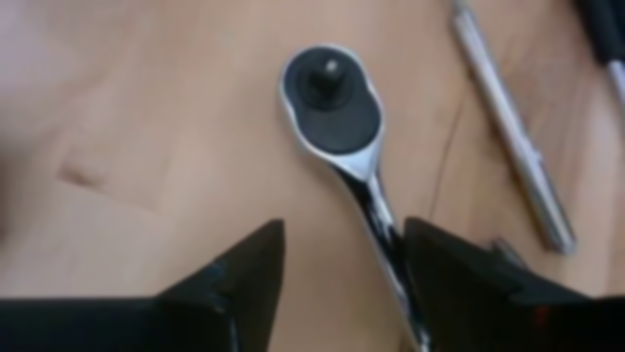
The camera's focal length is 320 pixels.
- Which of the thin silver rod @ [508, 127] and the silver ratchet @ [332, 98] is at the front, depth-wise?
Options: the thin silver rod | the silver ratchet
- the silver ratchet
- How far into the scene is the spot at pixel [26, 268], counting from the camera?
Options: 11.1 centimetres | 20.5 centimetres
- 11.1 centimetres
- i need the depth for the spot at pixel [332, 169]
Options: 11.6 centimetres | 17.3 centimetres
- 11.6 centimetres
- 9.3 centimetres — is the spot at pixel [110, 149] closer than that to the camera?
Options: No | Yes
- No
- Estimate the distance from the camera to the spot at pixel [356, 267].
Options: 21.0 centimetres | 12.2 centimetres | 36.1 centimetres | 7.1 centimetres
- 12.2 centimetres
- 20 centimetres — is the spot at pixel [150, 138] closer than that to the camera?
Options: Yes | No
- Yes
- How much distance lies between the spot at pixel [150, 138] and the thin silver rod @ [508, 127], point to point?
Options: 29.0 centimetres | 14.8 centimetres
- 14.8 centimetres
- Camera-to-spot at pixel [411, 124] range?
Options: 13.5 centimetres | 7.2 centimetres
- 13.5 centimetres
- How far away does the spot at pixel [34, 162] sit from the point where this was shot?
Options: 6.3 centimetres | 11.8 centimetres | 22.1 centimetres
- 11.8 centimetres
